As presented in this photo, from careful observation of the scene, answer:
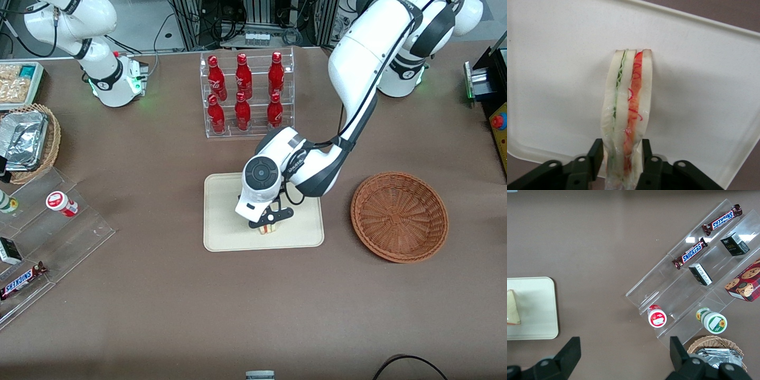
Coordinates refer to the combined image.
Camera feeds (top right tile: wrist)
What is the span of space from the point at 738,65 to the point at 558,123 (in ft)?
0.880

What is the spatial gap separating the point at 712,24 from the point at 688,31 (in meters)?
0.028

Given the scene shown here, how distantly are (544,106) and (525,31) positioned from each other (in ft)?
0.337

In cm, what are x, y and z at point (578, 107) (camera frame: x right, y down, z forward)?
(-8.3, 1.5, 22.7)

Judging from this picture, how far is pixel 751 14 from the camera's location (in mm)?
174

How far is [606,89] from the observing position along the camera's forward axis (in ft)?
0.539

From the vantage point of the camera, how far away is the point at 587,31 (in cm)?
18.9

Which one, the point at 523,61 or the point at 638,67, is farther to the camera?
the point at 523,61

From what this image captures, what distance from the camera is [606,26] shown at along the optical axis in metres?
0.186

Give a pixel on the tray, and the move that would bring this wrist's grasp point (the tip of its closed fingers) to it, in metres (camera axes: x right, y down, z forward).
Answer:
[704, 103], offset (0.111, -0.044, 0.051)

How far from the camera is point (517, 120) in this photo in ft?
0.789

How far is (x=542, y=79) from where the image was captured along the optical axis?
0.703 ft

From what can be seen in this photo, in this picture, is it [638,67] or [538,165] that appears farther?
[538,165]

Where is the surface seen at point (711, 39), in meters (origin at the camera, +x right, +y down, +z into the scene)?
(0.093, -0.070, 0.185)

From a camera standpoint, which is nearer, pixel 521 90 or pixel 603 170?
pixel 521 90

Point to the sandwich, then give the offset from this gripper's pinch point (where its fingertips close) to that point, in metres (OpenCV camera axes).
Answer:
(628, 114), offset (0.006, -0.036, -0.015)

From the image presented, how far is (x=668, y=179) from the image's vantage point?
0.104 m

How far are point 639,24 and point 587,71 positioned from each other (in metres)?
0.090

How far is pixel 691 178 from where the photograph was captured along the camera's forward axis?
94 mm
